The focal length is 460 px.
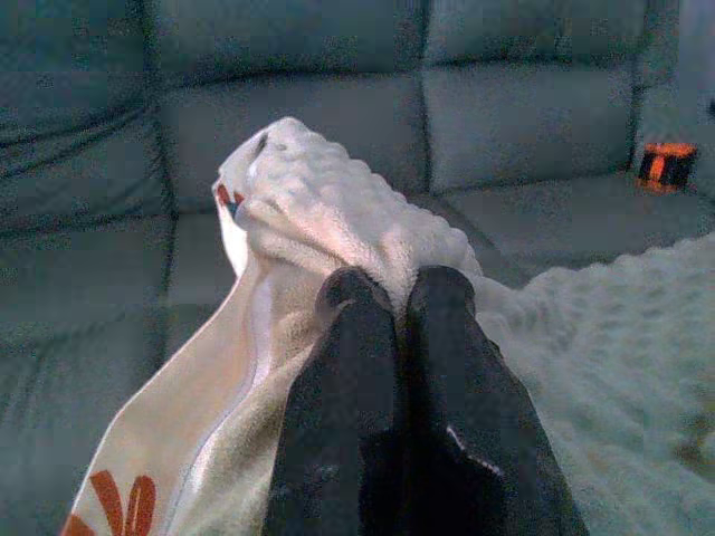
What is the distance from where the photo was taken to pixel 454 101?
3.157ft

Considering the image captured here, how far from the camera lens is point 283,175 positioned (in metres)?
0.16

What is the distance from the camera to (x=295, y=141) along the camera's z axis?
189 mm

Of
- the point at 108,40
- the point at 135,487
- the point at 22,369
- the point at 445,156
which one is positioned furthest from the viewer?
the point at 445,156

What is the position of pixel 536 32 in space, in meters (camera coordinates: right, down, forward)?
(0.374, -0.500, 0.959)

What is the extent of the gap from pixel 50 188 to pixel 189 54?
1.149ft

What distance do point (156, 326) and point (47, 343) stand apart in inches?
5.32

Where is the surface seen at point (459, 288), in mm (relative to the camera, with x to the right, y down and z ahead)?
(19, 4, 87)

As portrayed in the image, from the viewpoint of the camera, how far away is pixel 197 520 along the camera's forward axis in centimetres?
7.3

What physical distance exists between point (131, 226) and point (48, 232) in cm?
14.1

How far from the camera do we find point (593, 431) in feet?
0.30

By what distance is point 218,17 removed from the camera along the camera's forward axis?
0.81 metres

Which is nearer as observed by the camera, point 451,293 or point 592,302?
point 451,293

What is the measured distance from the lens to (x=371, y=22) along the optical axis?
2.854ft

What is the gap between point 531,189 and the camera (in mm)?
995

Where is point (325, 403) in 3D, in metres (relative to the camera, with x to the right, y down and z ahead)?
(-0.005, 0.019, 0.062)

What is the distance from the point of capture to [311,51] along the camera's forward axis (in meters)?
0.87

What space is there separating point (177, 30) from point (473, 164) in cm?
63.8

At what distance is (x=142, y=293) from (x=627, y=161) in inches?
43.68

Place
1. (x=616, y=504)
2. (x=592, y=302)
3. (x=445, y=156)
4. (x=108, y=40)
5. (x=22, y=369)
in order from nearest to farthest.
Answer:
(x=616, y=504)
(x=592, y=302)
(x=22, y=369)
(x=108, y=40)
(x=445, y=156)

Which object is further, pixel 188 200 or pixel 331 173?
pixel 188 200

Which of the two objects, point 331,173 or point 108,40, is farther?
point 108,40

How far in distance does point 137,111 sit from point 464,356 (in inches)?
37.18
